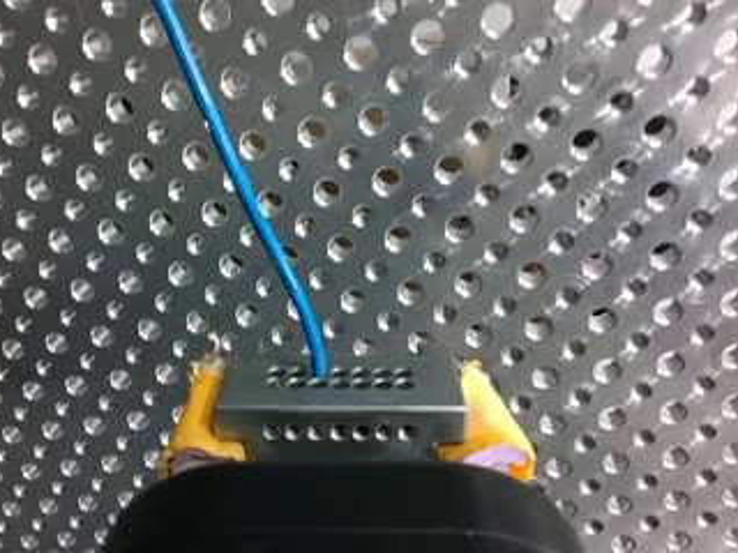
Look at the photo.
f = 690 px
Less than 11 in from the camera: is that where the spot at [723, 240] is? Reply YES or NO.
YES
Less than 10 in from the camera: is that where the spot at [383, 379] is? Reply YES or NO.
YES
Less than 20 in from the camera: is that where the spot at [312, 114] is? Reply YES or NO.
YES
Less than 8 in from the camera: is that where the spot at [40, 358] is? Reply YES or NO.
NO
